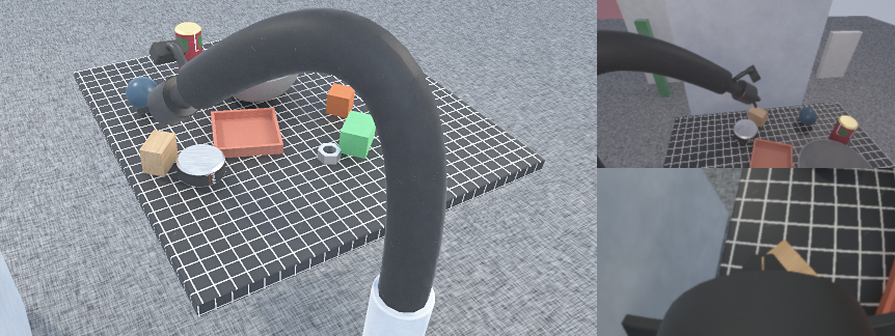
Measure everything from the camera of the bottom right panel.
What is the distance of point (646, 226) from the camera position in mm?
509

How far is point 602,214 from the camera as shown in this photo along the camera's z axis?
37.2cm

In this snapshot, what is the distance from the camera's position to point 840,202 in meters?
0.235

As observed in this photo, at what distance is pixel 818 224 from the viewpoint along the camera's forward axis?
0.765ft

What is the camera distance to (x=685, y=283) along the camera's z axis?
2.378 ft

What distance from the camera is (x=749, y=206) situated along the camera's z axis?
0.844 feet

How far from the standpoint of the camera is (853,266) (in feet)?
0.695
